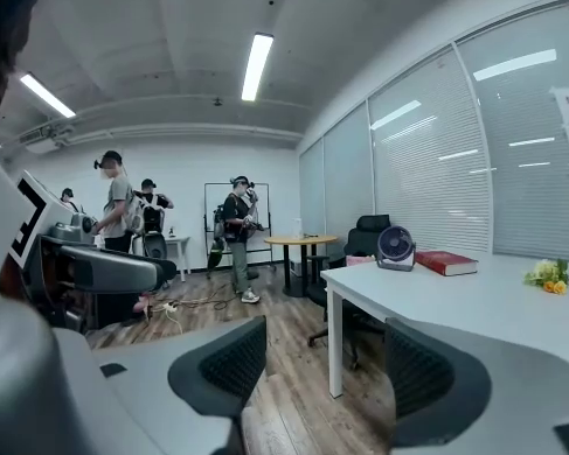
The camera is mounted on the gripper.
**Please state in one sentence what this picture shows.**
The picture shows a room with a wooden floor where several people wearing head-mounted gear and backpacks stand in the background, with a white table to the right and gripper jaws in the foreground.

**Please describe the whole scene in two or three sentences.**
The scene is a bright indoor workspace with white walls, ceiling lights and a row of large windows or glass panels with blinds along the right side. A white table on the right holds a small fan, a red book and some flowers, with a black office chair behind it and a round wooden-topped table farther back. Several people wearing caps or headgear stand on the left and in the middle of the room, and dark gripper jaws are visible in the foreground.

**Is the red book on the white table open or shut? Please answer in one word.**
Shut

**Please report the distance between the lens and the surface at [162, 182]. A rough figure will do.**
3.5 m

